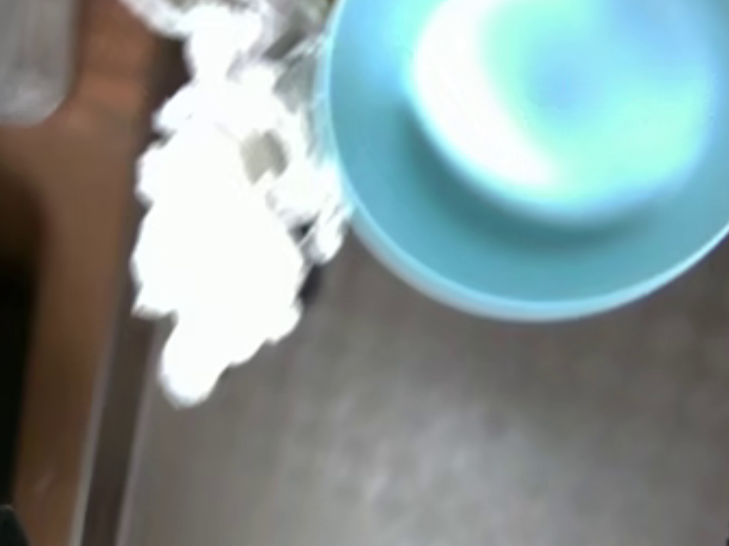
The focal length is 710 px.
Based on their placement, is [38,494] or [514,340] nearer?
[514,340]

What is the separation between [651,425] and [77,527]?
23.2 centimetres

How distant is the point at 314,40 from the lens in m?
0.222

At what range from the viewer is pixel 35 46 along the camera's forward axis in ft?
0.872

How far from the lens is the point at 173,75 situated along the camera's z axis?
26.1cm

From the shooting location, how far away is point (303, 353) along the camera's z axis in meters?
0.261

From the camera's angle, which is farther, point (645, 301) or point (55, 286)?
point (55, 286)

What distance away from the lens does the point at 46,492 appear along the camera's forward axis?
1.004ft

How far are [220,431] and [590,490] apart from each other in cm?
13.9

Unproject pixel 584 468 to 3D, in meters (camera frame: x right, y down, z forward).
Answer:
(0.073, 0.065, 0.232)

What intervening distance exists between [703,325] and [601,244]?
0.138 feet

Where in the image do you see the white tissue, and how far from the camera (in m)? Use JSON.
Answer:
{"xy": [220, 246], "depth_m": 0.243}

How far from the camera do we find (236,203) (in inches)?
8.98

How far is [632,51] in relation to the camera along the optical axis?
8.42 inches

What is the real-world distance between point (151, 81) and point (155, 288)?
0.080 metres

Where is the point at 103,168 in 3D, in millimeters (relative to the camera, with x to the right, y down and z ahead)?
(-105, -42, 285)

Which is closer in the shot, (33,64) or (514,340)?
(514,340)

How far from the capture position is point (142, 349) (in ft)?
0.920

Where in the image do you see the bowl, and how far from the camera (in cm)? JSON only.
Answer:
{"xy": [566, 118], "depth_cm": 22.4}
